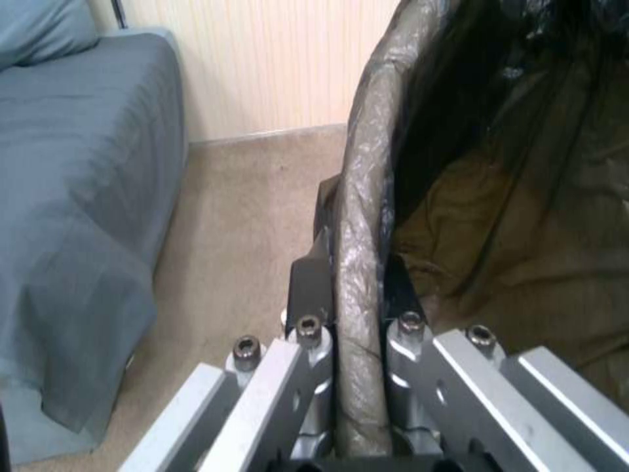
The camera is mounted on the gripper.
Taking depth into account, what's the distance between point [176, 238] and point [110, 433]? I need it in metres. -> 0.369 m.
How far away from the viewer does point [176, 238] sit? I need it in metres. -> 0.792 m.
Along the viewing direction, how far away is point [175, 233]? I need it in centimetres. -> 80.7 cm.
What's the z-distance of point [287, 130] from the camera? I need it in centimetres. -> 109.8 cm.
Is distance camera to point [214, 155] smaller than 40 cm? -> Nope.
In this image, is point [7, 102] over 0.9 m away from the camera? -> Nope.
